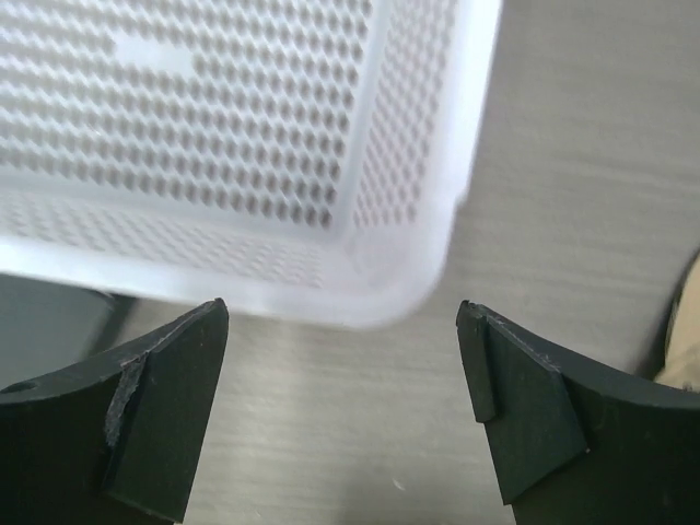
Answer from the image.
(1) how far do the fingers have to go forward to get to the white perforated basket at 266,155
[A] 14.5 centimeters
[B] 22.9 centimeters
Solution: A
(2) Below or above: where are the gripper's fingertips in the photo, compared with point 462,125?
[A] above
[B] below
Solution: B
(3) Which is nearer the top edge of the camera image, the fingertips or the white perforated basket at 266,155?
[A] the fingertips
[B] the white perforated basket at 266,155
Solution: B
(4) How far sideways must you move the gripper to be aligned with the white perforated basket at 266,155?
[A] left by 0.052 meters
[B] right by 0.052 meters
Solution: A
